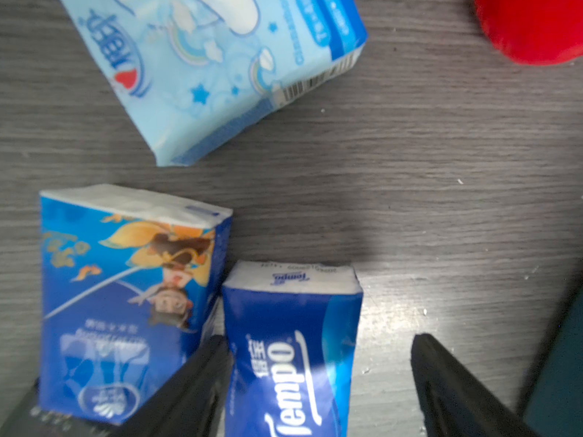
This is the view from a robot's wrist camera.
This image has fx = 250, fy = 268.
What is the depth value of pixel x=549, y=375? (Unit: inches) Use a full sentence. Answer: Pixel x=549, y=375 is at a depth of 4.6 in.
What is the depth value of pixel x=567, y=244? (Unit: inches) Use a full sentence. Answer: Pixel x=567, y=244 is at a depth of 4.3 in.
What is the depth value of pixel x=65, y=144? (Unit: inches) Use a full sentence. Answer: Pixel x=65, y=144 is at a depth of 3.9 in.
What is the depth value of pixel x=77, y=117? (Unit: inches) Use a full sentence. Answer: Pixel x=77, y=117 is at a depth of 3.9 in.
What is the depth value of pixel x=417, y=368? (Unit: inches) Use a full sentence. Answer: Pixel x=417, y=368 is at a depth of 3.6 in.
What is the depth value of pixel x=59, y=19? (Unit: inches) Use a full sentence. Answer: Pixel x=59, y=19 is at a depth of 3.6 in.
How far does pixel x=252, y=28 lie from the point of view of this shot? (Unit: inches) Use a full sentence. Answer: The distance from the camera to pixel x=252, y=28 is 2.5 in.
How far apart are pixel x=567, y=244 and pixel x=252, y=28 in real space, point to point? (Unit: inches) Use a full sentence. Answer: The direct distance between pixel x=567, y=244 and pixel x=252, y=28 works out to 6.5 in.
